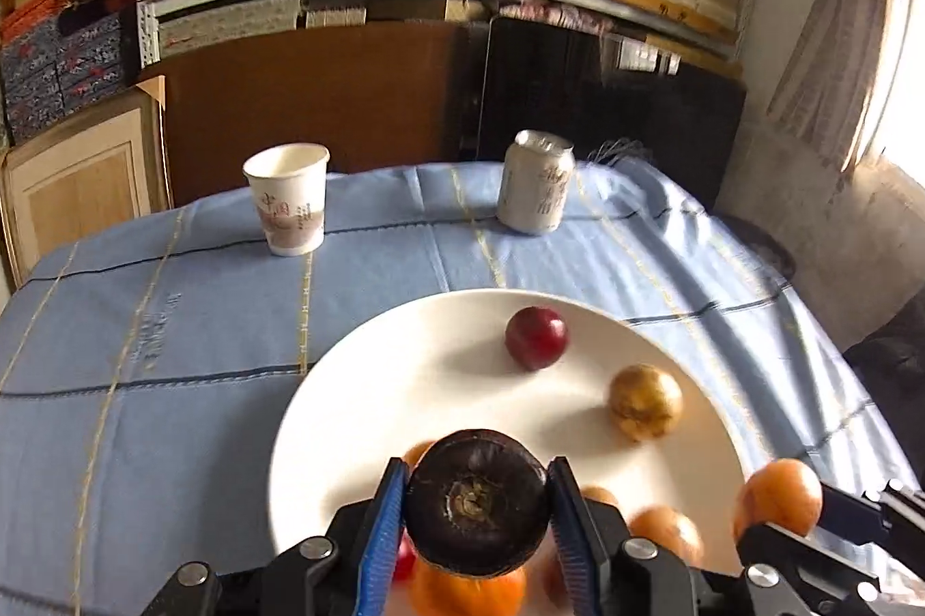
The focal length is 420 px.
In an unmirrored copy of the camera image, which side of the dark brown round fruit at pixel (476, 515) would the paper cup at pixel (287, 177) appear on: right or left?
left
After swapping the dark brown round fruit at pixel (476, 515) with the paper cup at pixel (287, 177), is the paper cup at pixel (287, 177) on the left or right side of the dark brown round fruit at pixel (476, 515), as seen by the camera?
right
